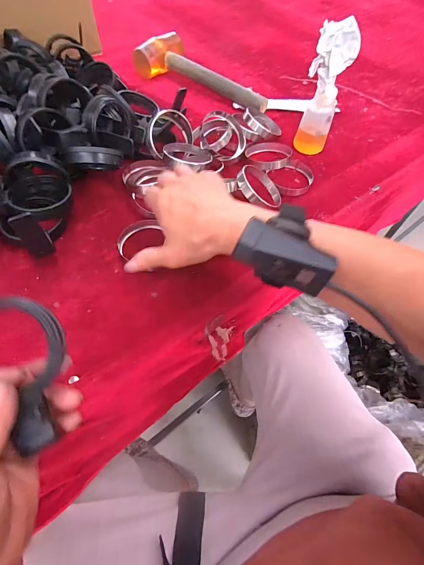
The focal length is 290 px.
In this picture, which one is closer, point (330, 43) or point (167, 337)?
point (167, 337)

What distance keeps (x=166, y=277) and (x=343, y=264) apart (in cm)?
19.1

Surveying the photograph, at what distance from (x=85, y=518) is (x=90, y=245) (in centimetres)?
31.0

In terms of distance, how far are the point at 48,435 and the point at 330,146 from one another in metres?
0.560

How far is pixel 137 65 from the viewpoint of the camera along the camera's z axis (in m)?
0.583

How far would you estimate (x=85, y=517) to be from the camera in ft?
1.056

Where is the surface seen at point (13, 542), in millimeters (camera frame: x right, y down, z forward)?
(-116, 152, 171)

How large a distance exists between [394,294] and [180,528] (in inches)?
13.11

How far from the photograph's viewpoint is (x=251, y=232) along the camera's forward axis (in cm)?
20.1

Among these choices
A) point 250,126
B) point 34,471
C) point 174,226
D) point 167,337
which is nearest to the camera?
point 34,471

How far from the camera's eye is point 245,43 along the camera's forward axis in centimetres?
75.6

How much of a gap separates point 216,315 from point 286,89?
1.848ft

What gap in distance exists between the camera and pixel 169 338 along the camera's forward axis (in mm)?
302

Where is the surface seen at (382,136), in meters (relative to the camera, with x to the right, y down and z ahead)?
(0.318, -0.273, 0.548)

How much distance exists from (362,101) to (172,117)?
425mm

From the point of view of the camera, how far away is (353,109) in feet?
1.930

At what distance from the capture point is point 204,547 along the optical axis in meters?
0.324

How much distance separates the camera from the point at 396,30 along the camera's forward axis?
88.3cm

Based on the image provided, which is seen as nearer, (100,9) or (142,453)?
(142,453)

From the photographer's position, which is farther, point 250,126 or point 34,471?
point 250,126

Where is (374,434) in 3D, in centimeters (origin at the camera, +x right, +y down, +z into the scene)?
(19.7, 18.5, 35.5)

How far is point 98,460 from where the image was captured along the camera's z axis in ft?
1.214

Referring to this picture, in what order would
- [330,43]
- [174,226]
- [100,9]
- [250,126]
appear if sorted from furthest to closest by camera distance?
[100,9] > [250,126] > [330,43] > [174,226]
